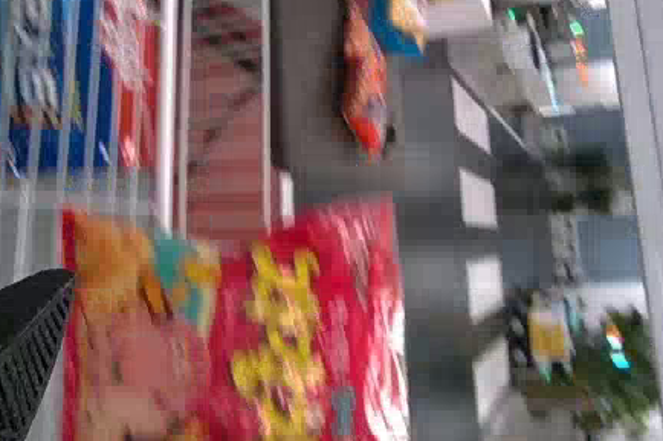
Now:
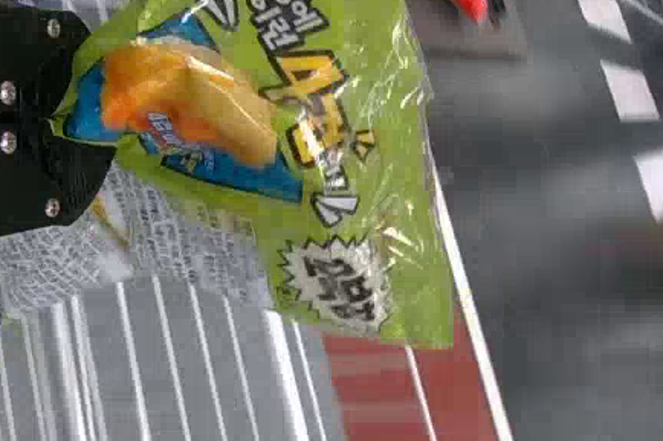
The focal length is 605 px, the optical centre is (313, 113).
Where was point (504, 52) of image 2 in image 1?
[385, 181]
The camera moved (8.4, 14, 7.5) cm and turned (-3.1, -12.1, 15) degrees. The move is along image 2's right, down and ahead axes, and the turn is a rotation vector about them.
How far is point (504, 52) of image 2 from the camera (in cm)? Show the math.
In image 1: (385, 181)
Lens distortion: small
Without the rotation = (385, 181) rotated by (3.1, 12.1, -15) degrees = (530, 112)
Parallax in y = 112 - 52 = 60 px
Pixels from centre = 112 - 113 = -1 px
Depth = (focal length · move down - pixels from centre · move ahead) / parallax = (605 · 14 - (-1) · 7.5) / 60 = (8470 - (-7.5)) / 60 = 8477.5 / 60 = 141.3 cm
